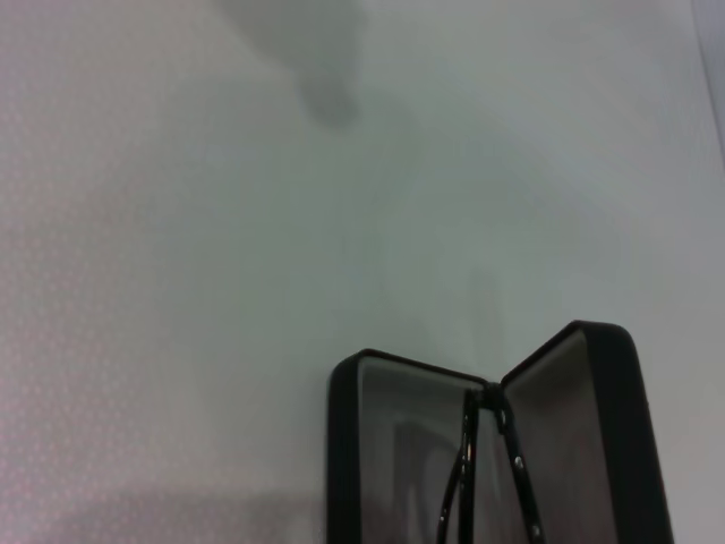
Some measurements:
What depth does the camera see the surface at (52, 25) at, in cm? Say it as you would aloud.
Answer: Seventeen centimetres.
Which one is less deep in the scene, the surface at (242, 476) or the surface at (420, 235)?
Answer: The surface at (242, 476).
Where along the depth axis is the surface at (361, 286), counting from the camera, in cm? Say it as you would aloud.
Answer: Twenty-one centimetres.
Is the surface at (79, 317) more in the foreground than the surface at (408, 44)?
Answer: Yes.
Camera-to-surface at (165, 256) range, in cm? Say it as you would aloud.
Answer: Seventeen centimetres.
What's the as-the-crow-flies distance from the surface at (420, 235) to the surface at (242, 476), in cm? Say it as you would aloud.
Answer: Ten centimetres.
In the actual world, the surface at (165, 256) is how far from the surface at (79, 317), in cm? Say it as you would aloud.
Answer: Three centimetres.
